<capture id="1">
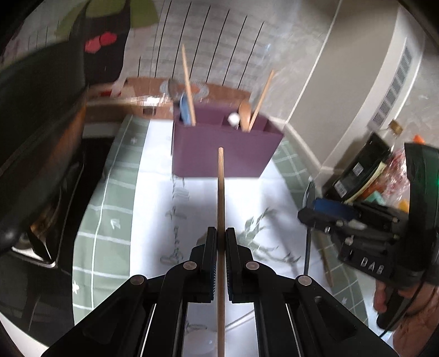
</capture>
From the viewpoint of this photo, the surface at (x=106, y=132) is 32.9 cm away.
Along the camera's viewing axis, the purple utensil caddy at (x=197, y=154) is 26.6 cm out.
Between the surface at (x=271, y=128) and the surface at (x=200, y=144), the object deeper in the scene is the surface at (x=271, y=128).
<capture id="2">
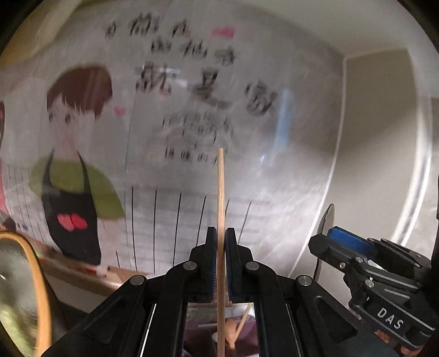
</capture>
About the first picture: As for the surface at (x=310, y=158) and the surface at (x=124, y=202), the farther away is the surface at (x=310, y=158).
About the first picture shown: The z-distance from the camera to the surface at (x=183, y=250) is 21.2 cm.
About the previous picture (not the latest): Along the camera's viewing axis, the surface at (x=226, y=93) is 39.4 cm out.
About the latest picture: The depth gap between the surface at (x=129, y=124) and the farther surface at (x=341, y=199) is 5.7 cm.
